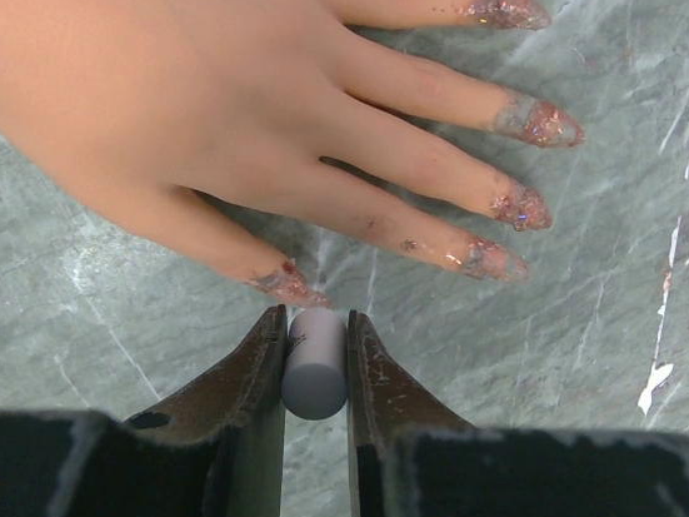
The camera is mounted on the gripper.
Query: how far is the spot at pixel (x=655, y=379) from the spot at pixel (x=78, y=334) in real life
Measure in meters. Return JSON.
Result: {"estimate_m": 0.260}
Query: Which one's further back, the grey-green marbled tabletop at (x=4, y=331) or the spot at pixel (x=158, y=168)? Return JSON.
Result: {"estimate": "grey-green marbled tabletop at (x=4, y=331)"}
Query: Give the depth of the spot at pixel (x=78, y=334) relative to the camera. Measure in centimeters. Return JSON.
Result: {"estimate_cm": 18.2}
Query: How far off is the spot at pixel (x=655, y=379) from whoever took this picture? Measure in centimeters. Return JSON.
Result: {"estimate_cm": 26.4}
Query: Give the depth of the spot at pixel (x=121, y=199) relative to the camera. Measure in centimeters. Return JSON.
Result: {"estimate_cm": 13.8}
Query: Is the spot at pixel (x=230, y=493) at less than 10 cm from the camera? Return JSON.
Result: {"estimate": true}
